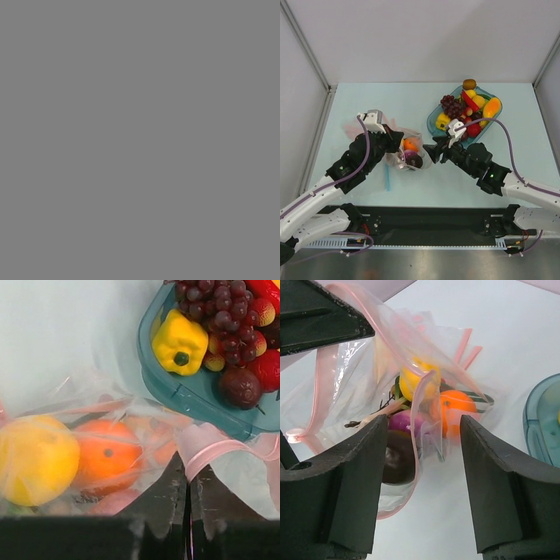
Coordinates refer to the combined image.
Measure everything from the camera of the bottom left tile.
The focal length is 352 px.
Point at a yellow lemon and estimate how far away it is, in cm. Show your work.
Location: (31, 459)
Edges: (0, 492), (66, 426)
Size in the image = √((66 − 0)² + (492 − 426)²) = 93 px
True size ≈ 7.1 cm
Distance = focal length × true size / size in the image = 352 × 7.1 / 93 = 26.9 cm
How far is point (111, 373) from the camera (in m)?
0.45
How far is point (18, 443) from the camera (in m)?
0.27
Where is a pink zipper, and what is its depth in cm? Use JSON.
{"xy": [216, 446], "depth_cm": 12.6}
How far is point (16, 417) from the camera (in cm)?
36.7
